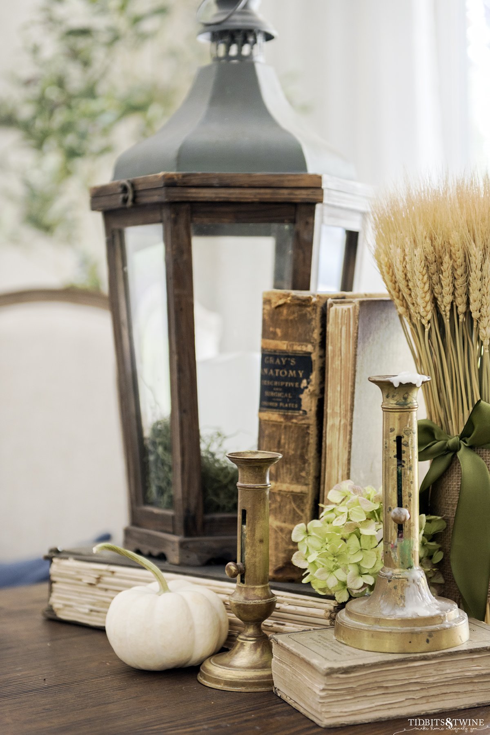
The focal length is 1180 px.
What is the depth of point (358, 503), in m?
0.890
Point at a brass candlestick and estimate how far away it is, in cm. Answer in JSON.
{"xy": [400, 570], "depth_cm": 83.8}
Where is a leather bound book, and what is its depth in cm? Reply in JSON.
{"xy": [292, 414], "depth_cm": 97.1}
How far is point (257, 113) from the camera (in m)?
1.052
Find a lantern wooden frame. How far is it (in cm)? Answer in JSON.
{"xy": [184, 425], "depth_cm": 102.5}
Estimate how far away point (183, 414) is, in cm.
102.4
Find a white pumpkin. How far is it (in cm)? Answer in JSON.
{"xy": [164, 622], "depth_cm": 90.2}
